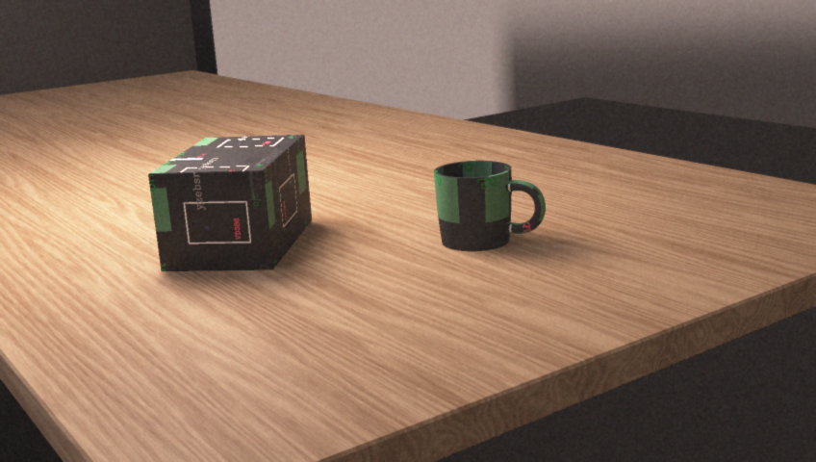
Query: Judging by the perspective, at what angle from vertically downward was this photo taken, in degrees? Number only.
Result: 74
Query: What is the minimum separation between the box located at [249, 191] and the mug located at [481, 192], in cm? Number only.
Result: 14.0
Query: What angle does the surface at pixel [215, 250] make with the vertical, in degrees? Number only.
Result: 0
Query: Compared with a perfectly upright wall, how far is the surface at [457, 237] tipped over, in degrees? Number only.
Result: 6
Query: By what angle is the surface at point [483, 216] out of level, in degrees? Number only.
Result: 87
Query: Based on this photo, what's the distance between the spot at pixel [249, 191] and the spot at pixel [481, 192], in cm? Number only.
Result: 20.5
